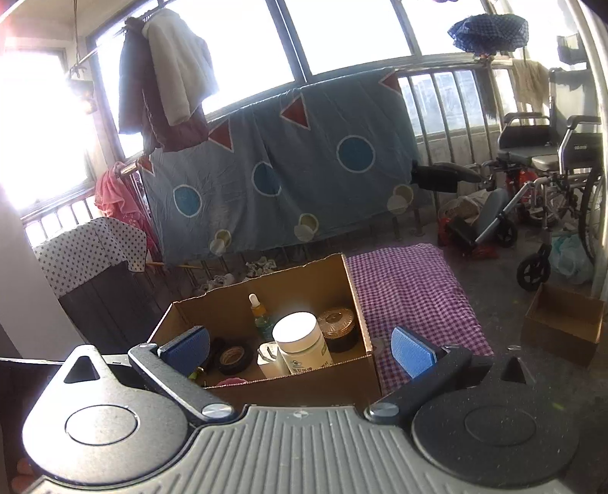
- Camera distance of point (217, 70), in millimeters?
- Approx. 1525mm
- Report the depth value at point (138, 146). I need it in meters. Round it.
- Approx. 1.84m
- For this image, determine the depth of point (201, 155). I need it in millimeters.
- Approx. 1520mm
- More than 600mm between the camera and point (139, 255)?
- Yes
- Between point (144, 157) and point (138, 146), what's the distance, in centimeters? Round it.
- Approx. 45cm
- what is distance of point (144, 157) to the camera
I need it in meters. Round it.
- Approx. 1.55m
